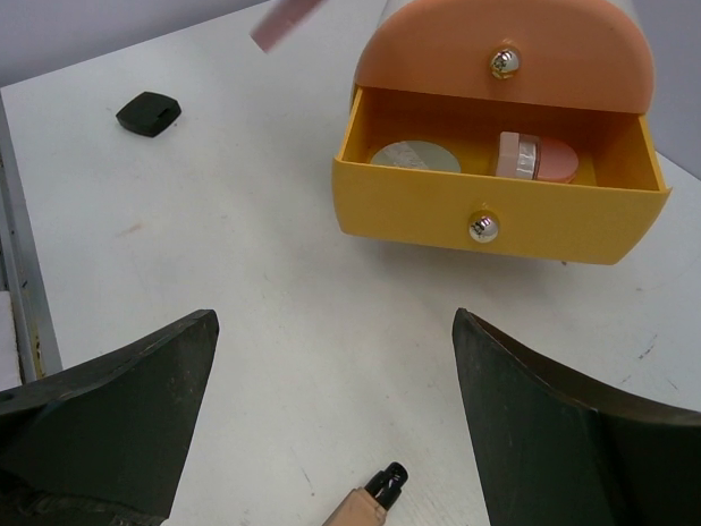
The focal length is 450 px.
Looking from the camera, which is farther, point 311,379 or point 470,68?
point 311,379

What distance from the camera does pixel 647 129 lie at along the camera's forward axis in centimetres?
31.7

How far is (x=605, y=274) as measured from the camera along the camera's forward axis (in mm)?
446

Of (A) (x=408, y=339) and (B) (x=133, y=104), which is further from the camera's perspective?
(B) (x=133, y=104)

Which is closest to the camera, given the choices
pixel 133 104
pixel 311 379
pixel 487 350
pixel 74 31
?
pixel 487 350

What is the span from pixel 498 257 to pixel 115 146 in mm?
517

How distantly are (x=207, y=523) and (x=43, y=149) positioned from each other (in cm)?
54.5

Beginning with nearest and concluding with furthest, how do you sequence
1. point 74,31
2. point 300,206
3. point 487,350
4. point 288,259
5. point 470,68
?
point 487,350 < point 470,68 < point 288,259 < point 300,206 < point 74,31

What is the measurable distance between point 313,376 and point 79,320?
0.819 ft

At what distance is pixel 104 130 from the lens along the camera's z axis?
62.3 cm

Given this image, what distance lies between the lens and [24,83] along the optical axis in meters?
0.705

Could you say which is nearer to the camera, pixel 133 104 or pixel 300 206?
pixel 300 206

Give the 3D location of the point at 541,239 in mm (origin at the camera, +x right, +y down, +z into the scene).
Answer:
(141, -17, 326)

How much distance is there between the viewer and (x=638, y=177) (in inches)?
12.30

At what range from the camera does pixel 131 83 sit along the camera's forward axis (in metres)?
0.689

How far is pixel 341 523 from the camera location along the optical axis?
0.305m

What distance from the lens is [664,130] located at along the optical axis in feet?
1.732

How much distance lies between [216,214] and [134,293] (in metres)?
0.126

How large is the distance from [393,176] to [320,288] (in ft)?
0.594

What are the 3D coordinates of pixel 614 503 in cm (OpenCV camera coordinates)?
(3.8, 3.4, 6.2)

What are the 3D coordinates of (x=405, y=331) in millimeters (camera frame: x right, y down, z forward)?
(52, 65, 422)

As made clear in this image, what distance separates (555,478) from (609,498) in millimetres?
16

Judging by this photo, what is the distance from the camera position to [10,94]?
68.8 centimetres
